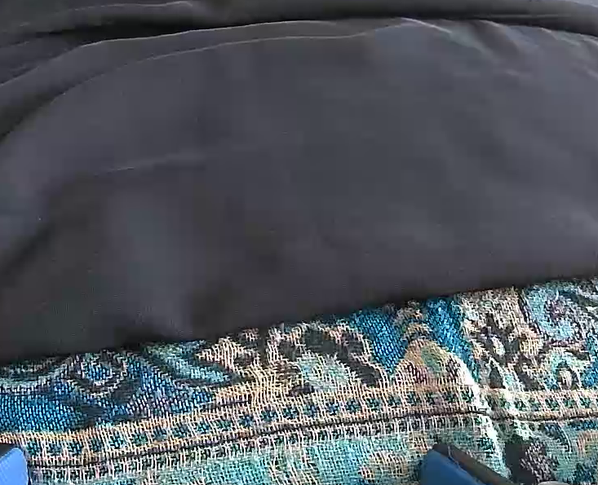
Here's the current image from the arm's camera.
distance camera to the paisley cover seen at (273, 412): 15.4 cm
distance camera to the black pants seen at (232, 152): 21.3 cm
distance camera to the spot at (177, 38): 26.2 cm
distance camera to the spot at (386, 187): 20.6 cm
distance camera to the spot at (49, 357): 15.7 cm
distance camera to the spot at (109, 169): 20.0 cm
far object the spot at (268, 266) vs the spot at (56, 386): The spot at (268, 266)
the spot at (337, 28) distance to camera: 28.2 cm
